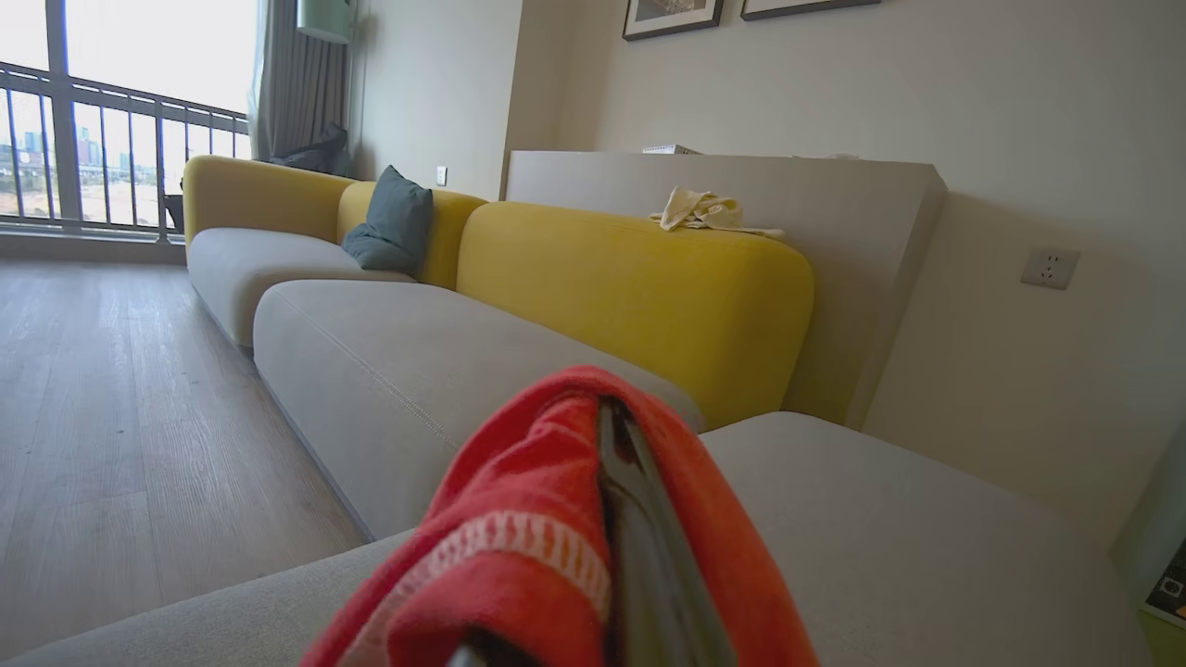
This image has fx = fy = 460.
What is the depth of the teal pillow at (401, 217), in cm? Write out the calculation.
True span ≈ 31.7 cm
Edge pixels: (372, 269), (420, 187)
Span in pixels = √((420 - 372)² + (269 - 187)²) = 95 px
Depth = focal length · true span / span in pixels = 460 · 31.7 / 95 = 153.5 cm
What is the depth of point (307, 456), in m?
1.039
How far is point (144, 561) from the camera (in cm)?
70.0
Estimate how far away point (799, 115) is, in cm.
130.5
